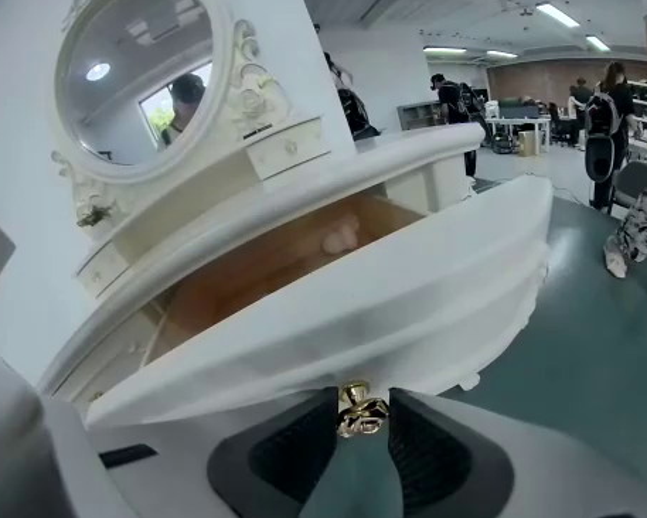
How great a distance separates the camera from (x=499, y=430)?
0.133 feet

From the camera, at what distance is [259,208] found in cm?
19.2

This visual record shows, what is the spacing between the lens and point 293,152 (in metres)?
0.434

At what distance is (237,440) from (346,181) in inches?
7.71

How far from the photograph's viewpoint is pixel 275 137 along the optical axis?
41.9 cm

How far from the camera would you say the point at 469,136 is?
20.5cm

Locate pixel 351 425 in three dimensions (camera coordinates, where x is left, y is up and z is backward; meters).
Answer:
(-0.011, -0.086, -0.091)

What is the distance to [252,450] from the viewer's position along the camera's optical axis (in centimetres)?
4.9

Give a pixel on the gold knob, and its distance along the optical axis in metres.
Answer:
(361,411), 0.091 metres

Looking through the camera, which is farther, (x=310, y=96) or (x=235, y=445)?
(x=310, y=96)

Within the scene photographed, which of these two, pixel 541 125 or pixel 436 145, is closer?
pixel 436 145

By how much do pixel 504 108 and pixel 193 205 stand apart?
5.895 m

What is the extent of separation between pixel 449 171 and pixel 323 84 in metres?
0.476

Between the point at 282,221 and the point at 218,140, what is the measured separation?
44.8 centimetres

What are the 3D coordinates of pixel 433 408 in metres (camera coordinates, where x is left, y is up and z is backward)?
(-0.042, -0.060, -0.065)

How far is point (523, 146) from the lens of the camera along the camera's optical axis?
287.9cm

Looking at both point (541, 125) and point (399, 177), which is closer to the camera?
point (399, 177)

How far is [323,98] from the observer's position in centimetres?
51.5
